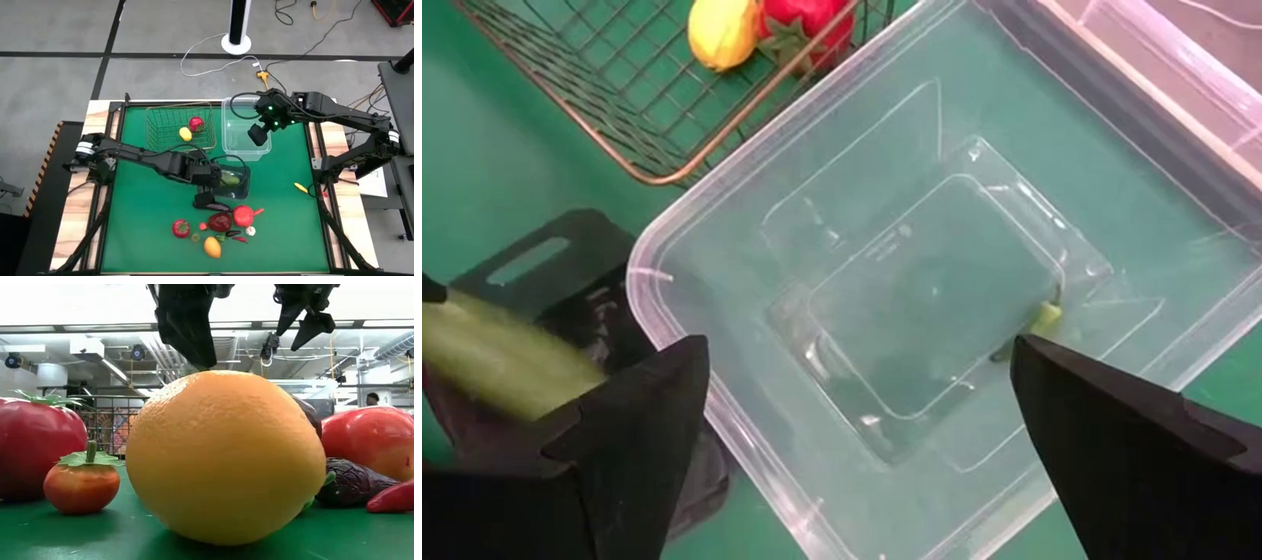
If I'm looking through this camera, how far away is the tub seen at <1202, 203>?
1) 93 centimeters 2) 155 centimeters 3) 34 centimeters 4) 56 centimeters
3
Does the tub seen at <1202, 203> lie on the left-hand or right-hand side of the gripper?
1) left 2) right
2
